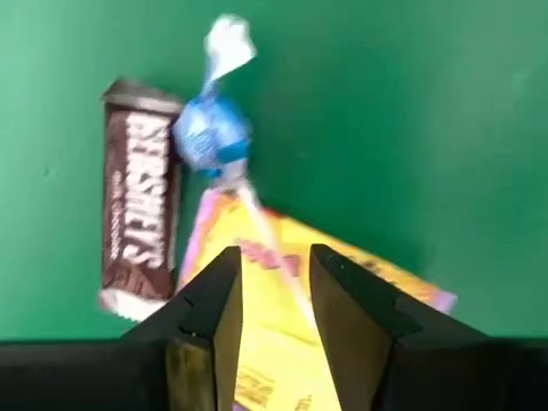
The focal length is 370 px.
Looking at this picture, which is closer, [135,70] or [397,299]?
[397,299]

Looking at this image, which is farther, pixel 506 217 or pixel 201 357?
pixel 506 217

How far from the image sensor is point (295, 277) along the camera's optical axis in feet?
0.40

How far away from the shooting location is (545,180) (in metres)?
0.11

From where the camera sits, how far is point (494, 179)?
11.3 centimetres

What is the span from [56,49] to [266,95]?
0.08 meters

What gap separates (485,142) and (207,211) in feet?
0.28

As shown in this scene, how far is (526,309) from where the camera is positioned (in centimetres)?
12.2

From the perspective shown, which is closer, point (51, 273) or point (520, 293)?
point (520, 293)

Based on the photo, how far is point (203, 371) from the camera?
0.157ft

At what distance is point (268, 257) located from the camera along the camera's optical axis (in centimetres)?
12.0

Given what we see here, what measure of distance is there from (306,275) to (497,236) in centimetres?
5.8

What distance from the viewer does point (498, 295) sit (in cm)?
12.2

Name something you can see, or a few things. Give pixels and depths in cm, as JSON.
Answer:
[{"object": "yellow packet", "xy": [267, 344], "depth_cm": 12.4}]

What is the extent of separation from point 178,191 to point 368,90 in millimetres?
68

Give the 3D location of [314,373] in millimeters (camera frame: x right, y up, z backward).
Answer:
(13, -55, -123)

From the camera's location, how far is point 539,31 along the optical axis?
0.332 ft

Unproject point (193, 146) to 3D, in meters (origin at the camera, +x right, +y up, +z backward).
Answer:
(-0.024, 0.017, -0.108)
